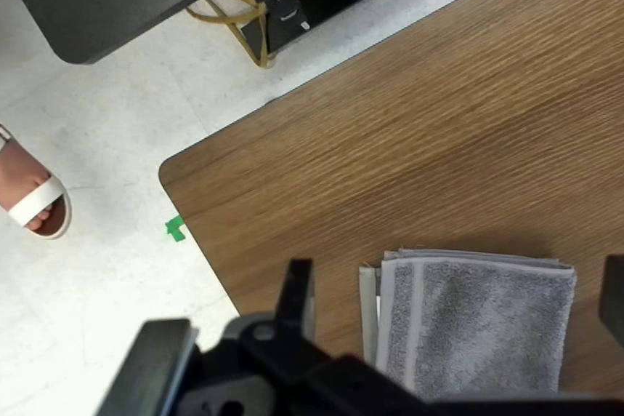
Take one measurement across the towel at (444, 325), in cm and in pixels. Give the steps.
Physical span ≈ 17.0 cm
Edge pixels: (377, 321), (565, 333)
Span in pixels = √((565 − 377)² + (333 − 321)²) = 188 px
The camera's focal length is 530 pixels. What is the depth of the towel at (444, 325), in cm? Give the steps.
Distance = focal length × physical span / span in pixels = 530 × 17.0 / 188 = 47.9 cm
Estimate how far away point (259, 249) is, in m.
0.498
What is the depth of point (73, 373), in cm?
135.1
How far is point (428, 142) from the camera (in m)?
0.466
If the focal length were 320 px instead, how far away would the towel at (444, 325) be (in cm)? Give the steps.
Distance = focal length × physical span / span in pixels = 320 × 17.0 / 188 = 28.9 cm
